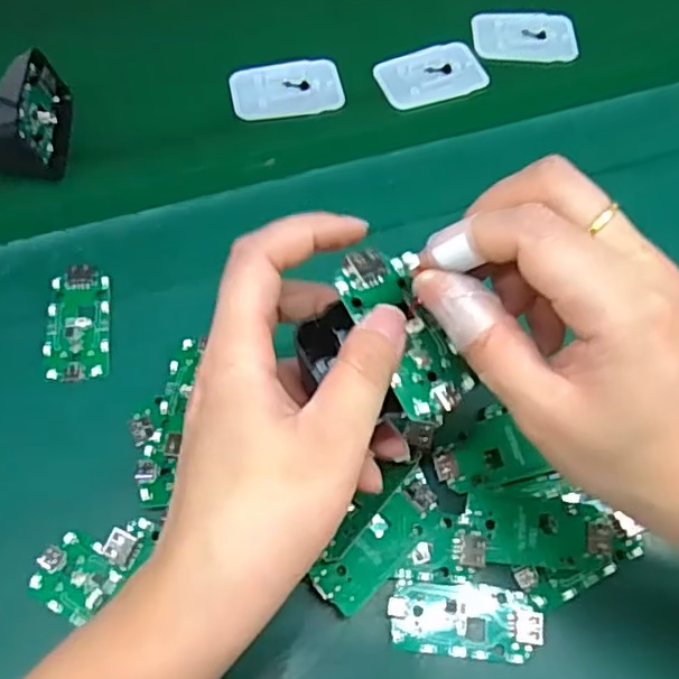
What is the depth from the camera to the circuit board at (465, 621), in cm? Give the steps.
Opposite edges: (386, 611), (544, 629)
Actual size parallel to the image plane: about 6.8 cm
Size in pixels = sqrt((544 - 386)^2 + (629 - 611)^2) = 159 px
Focal length: about 660 px
Depth = focal length * actual size / size in pixels = 660 * 6.8 / 159 = 28.2 cm
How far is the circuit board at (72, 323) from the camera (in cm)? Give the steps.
Opposite edges: (77, 265), (75, 381)
Actual size parallel to the image plane: about 6.0 cm
Size in pixels = sqrt((77 - 75)^2 + (381 - 265)^2) = 116 px
Depth = focal length * actual size / size in pixels = 660 * 6.0 / 116 = 34.1 cm
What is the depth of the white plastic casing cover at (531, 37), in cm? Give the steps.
Opposite edges: (472, 37), (576, 38)
Actual size parallel to the image plane: about 7.1 cm
Size in pixels = sqrt((576 - 472)^2 + (38 - 37)^2) = 104 px
Depth = focal length * actual size / size in pixels = 660 * 7.1 / 104 = 45.1 cm
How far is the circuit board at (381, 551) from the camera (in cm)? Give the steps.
Opposite edges: (432, 490), (323, 600)
Actual size parallel to the image plane: about 6.6 cm
Size in pixels = sqrt((432 - 323)^2 + (600 - 490)^2) = 155 px
Depth = focal length * actual size / size in pixels = 660 * 6.6 / 155 = 28.1 cm
